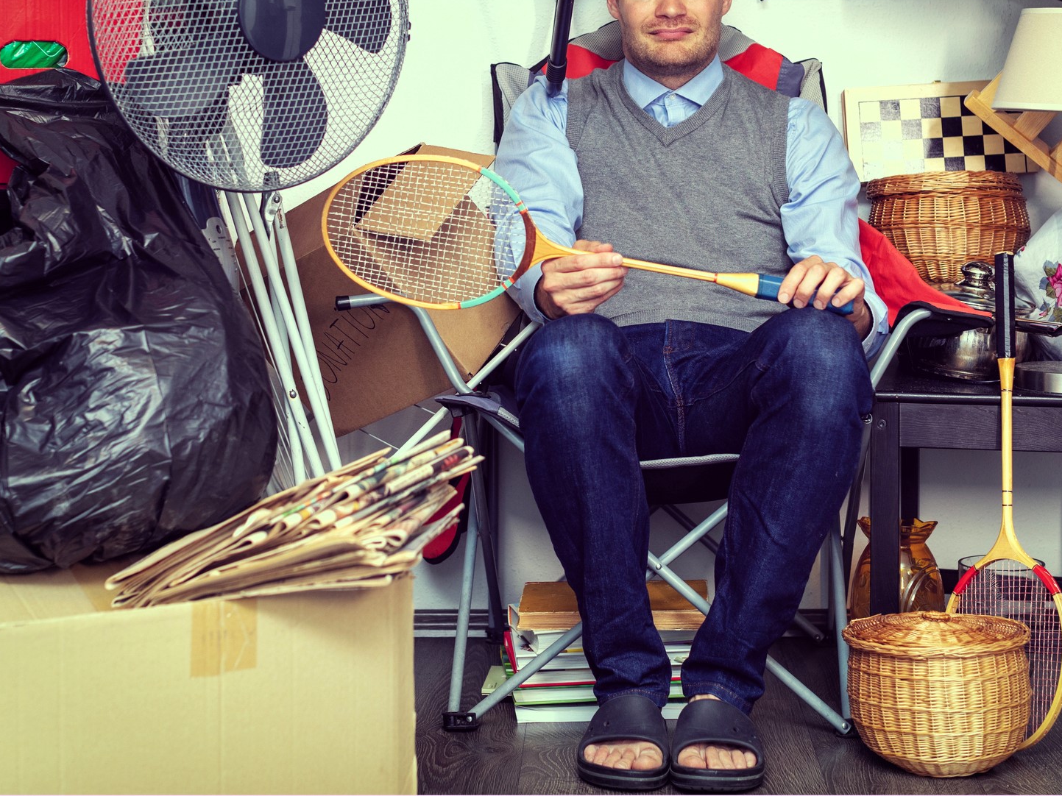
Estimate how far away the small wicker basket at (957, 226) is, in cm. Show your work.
Edges: (868, 220), (1029, 220)
True size ~ 29.9 cm
Apparent size = 1029 - 868 = 161 px
Focal length ~ 1330 px
Depth = focal length * true size / apparent size = 1330 * 29.9 / 161 = 247.0 cm
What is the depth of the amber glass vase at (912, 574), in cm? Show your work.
Edges: (867, 516), (867, 616)
True size ~ 18.0 cm
Apparent size = 616 - 516 = 100 px
Depth = focal length * true size / apparent size = 1330 * 18.0 / 100 = 239.4 cm
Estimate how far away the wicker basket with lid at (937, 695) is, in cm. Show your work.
Edges: (848, 694), (1031, 694)
True size ~ 24.7 cm
Apparent size = 1031 - 848 = 183 px
Depth = focal length * true size / apparent size = 1330 * 24.7 / 183 = 179.5 cm
